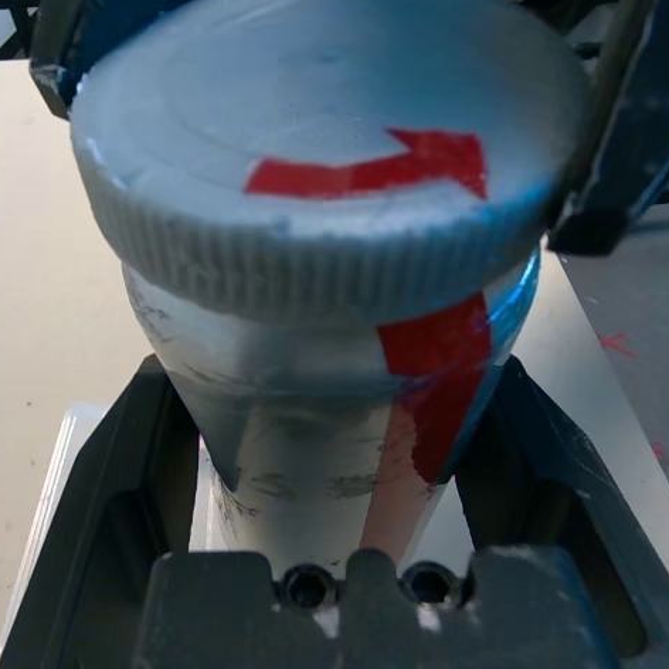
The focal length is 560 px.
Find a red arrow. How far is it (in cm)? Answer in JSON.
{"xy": [437, 155], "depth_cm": 5.4}
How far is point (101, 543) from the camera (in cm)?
7.4
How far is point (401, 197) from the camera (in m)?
0.052
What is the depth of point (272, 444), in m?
0.077
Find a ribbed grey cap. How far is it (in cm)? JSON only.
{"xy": [301, 155], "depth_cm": 5.5}
